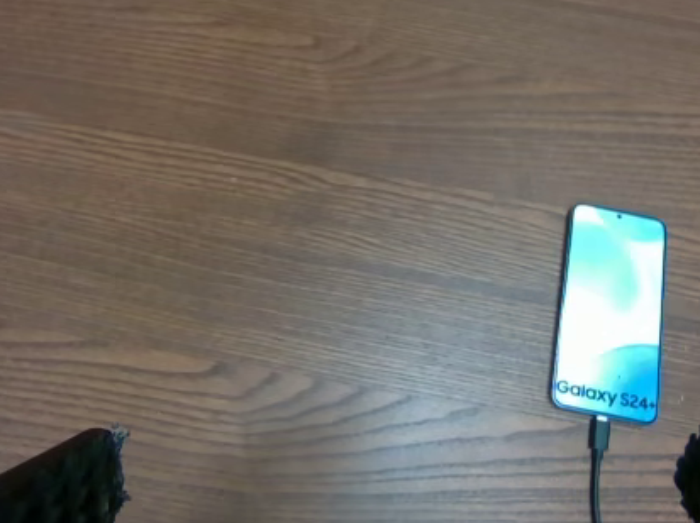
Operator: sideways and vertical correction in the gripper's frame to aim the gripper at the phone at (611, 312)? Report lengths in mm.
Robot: right: 164mm; down: 135mm
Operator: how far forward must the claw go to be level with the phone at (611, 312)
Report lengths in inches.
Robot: about 10.9in
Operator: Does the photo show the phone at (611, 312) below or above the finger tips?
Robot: above
